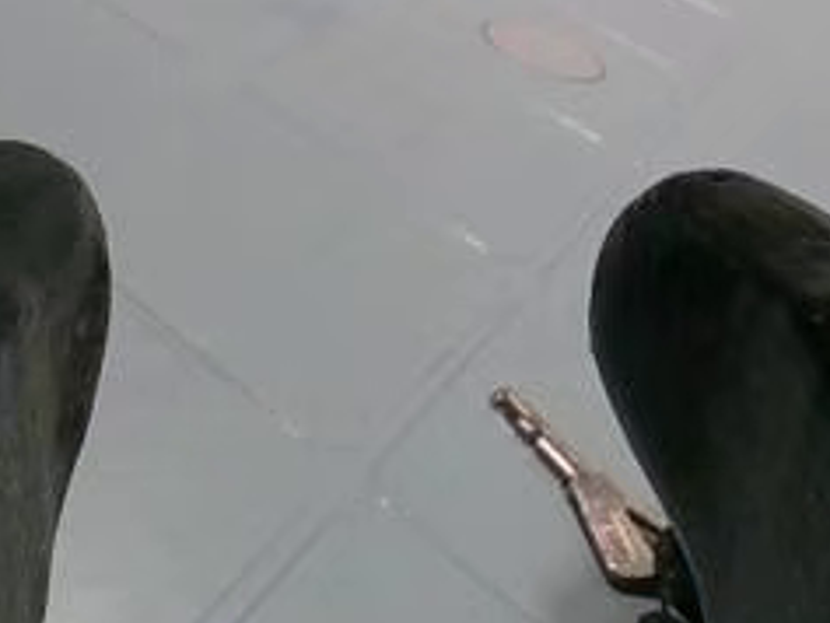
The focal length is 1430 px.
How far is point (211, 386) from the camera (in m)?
0.29
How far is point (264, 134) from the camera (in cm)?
41.1
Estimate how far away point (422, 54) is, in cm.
50.9
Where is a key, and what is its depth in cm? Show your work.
Position in the image: (628, 540)
Endpoints: (498, 415), (664, 581)
Apparent size = √((664 − 498)² + (581 − 415)²) = 235 px
Real size ≈ 5.0 cm
Distance from the camera = focal length × real size ÷ apparent size = 1430 × 5.0 ÷ 235 = 30.4 cm
